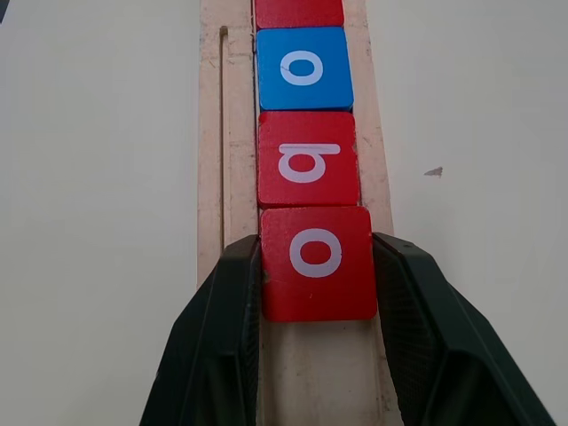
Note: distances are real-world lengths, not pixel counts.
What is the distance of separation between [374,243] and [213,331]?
50mm

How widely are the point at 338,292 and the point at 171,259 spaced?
6.5 cm

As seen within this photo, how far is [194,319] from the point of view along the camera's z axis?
0.212 ft

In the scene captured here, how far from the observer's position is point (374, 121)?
128 mm

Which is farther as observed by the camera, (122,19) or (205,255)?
(122,19)

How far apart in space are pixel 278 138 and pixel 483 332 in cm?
7.4

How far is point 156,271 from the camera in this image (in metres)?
0.13

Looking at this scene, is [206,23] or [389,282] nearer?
[389,282]

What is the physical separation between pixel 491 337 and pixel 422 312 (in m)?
0.01

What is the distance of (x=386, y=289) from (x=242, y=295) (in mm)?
37

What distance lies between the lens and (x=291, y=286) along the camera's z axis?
9.0cm

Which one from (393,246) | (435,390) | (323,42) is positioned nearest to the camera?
(435,390)

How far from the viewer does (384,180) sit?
4.82 inches

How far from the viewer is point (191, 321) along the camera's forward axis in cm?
6.5

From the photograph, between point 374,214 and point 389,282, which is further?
point 374,214

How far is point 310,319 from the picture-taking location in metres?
0.09

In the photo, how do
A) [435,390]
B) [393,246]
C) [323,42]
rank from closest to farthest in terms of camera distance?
[435,390] < [393,246] < [323,42]

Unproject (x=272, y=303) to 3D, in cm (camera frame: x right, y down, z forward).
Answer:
(-0.2, 2.3, 8.9)

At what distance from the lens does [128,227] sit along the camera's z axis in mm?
129

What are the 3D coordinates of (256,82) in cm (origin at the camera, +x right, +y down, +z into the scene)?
(-0.8, -4.7, 12.7)

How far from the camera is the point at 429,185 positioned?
13.7 cm

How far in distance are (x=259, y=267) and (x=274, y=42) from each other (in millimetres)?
76

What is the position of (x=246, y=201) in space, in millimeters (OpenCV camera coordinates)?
(-11, -4, 115)
